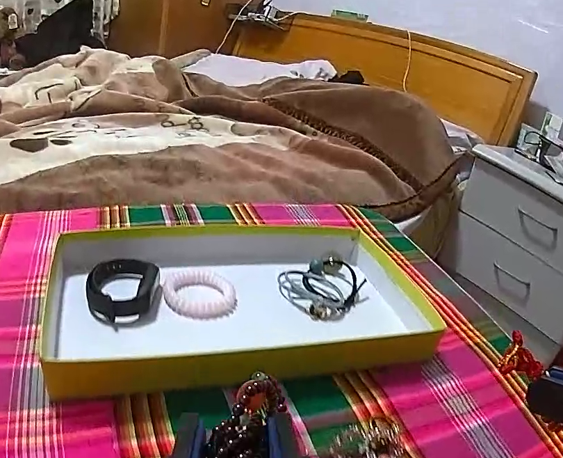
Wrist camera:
i need the depth for the spot at <475, 37>
128.1 cm
I'd like the distance from the camera to the spot at <355, 433>.
22.8 cm
Which of these is closer to the viewer: the spot at <74, 333> or the spot at <126, 439>?
the spot at <126, 439>
